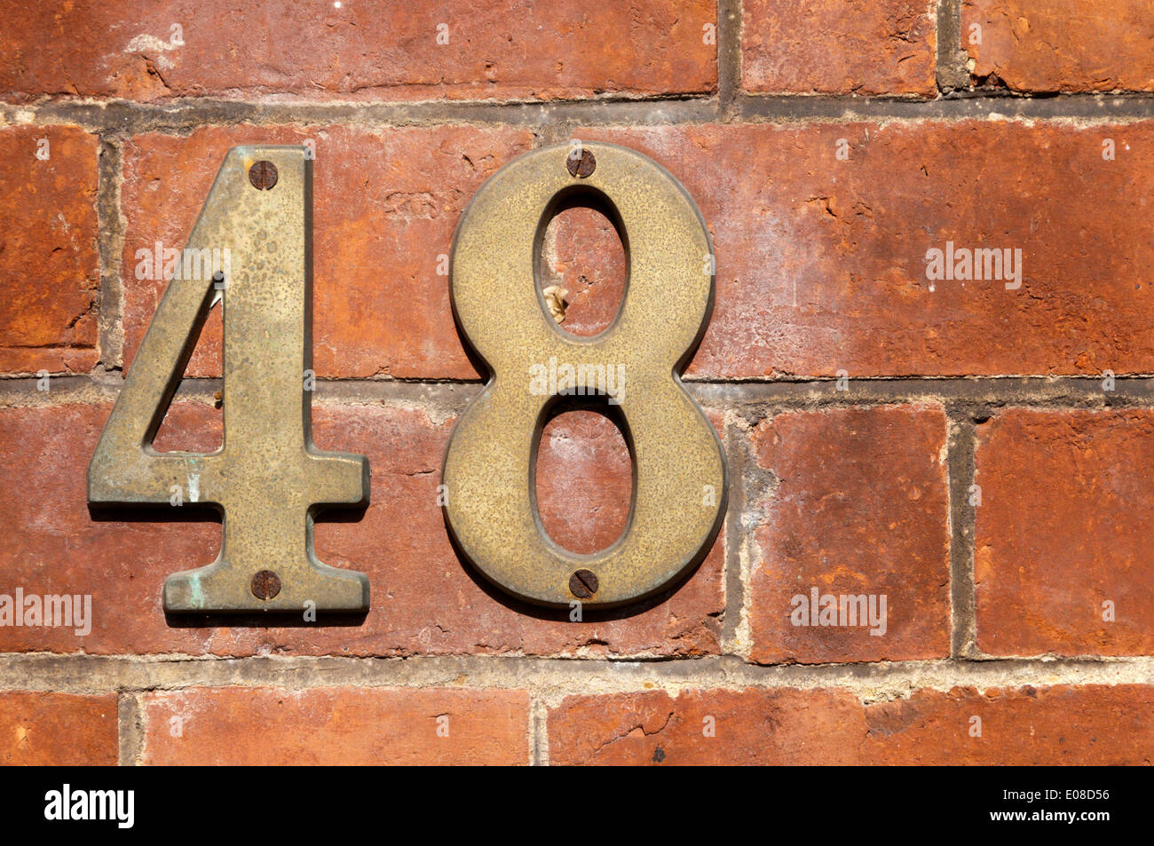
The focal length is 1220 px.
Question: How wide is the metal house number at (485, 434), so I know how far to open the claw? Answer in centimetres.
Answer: 15.5 cm

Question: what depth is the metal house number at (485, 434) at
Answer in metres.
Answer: 0.318 m

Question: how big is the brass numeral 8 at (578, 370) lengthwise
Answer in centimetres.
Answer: 11.8 cm

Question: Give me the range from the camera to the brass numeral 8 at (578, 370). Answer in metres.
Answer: 0.317 m

